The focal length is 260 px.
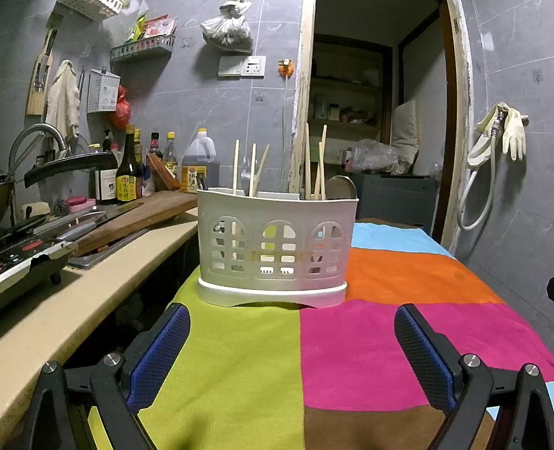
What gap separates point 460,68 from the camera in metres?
0.754

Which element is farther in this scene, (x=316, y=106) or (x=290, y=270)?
(x=316, y=106)

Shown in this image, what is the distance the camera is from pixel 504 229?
2.269 feet

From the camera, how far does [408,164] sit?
4.354ft

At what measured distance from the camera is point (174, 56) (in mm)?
793

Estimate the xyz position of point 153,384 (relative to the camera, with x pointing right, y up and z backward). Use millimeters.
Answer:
(-45, -56, -69)

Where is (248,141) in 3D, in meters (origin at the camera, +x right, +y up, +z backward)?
(-0.104, 0.302, -0.879)

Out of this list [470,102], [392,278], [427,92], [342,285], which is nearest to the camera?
[342,285]

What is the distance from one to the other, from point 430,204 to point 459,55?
0.870 metres

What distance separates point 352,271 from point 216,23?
0.914m

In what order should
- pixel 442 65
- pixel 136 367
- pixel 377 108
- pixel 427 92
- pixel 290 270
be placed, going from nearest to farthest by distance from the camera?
pixel 136 367
pixel 290 270
pixel 442 65
pixel 427 92
pixel 377 108

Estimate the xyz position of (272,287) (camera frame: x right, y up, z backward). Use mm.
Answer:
(-5, -70, -279)

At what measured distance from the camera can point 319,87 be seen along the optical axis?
198.6cm

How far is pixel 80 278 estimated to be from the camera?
0.911ft

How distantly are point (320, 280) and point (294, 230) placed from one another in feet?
0.231

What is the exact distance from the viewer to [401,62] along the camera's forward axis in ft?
5.487

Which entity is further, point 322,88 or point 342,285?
point 322,88

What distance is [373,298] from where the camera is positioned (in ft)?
1.022

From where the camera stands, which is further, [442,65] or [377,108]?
[377,108]

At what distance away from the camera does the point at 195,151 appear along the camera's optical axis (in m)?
0.820

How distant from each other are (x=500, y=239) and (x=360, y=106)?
171.8 centimetres

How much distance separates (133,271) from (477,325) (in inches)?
18.80

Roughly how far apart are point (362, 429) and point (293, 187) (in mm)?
846
